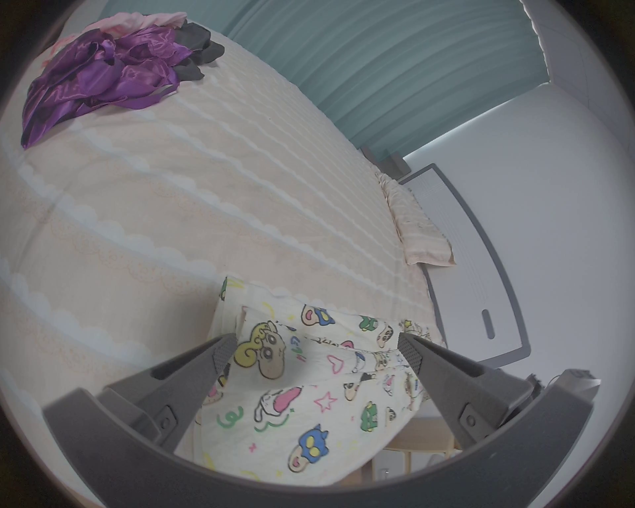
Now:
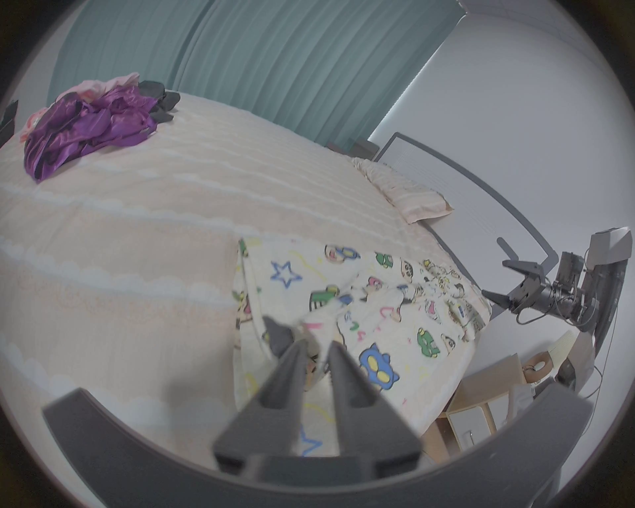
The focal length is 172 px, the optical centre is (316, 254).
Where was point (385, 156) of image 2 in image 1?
[413, 181]
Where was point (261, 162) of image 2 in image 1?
[281, 165]
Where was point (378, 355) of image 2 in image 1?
[318, 433]
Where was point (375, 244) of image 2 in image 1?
[366, 297]
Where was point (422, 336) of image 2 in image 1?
[368, 410]
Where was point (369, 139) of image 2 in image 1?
[405, 158]
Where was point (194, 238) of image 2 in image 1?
[167, 289]
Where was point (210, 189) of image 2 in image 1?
[204, 207]
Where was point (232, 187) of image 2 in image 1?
[233, 205]
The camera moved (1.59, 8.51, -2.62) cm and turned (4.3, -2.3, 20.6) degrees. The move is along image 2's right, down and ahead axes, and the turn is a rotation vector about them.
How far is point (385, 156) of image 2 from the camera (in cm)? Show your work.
Match in image 1: (413, 181)
Lens distortion: too large to triangulate
Estimated depth ~ 131.5 cm
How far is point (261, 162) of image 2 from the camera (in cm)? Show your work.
Match in image 1: (281, 165)
Lens distortion: too large to triangulate
Estimated depth ~ 32.1 cm
